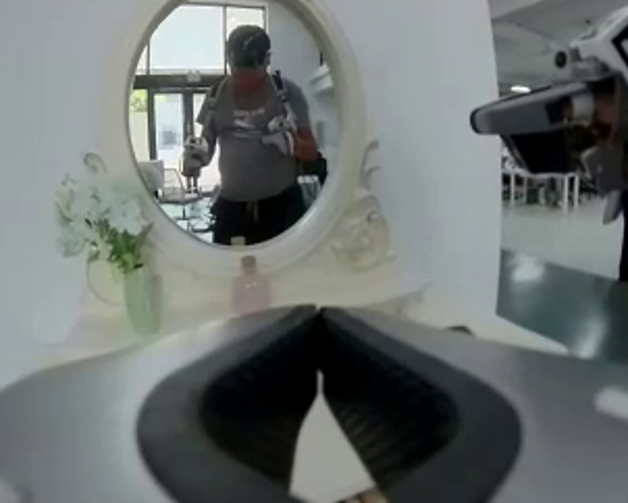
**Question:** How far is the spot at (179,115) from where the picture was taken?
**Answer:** 57.9 centimetres.

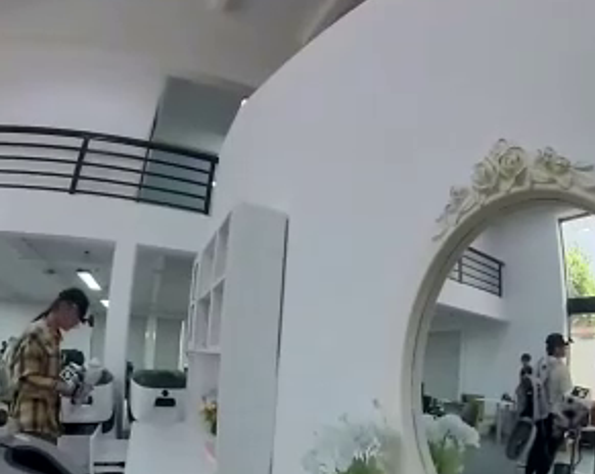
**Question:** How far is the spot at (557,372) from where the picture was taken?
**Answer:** 38.7 centimetres.

